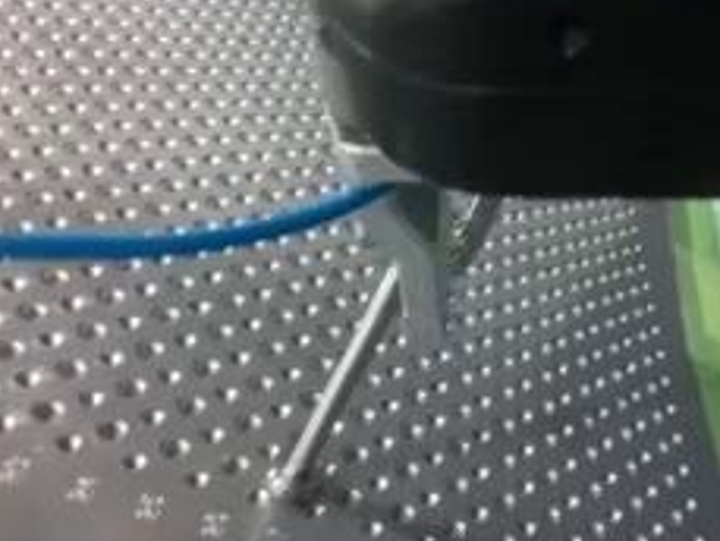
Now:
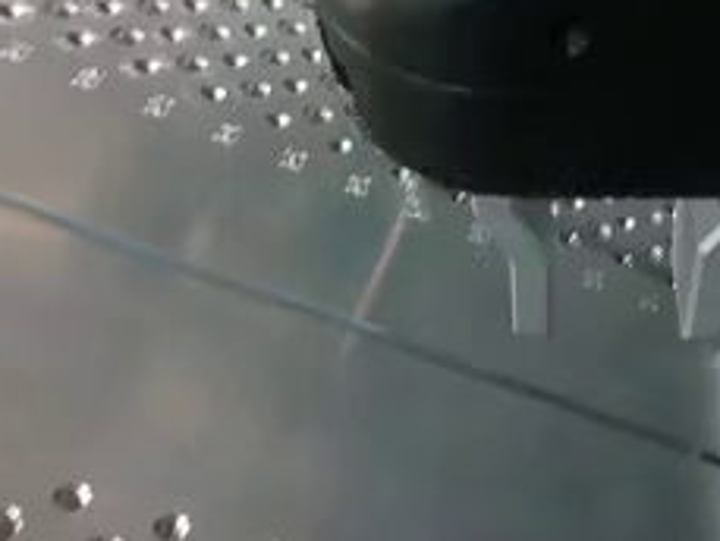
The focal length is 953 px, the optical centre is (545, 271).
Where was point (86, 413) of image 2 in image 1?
out of view
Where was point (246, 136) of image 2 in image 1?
[96, 490]
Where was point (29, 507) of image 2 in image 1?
out of view
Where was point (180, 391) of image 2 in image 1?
out of view
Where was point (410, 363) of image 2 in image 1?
out of view
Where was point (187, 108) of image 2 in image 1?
[34, 468]
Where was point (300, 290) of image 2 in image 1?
out of view
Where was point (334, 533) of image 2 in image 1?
out of view
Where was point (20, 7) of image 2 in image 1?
out of view
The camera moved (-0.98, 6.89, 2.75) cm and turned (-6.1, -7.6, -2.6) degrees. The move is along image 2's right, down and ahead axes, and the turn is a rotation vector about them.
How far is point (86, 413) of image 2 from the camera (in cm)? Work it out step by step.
In image 1: out of view, so can't triangulate
Depth by eye ≈ 20.5 cm
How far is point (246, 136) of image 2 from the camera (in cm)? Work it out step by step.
In image 1: (96, 490)
Lens distortion: small
Without the rotation = (96, 490) rotated by (6.1, 7.6, 2.6) degrees = (242, 361)
Parallax in y = 361 - 136 = 225 px
Pixels from centre = 361 - 271 = 90 px
Depth = (focal length · move down - pixels from centre · move ahead) / parallax = (953 · 6.89 - 90 · 2.75) / 225 = (6566.17 - 247.5) / 225 = 6318.67 / 225 = 28.1 cm
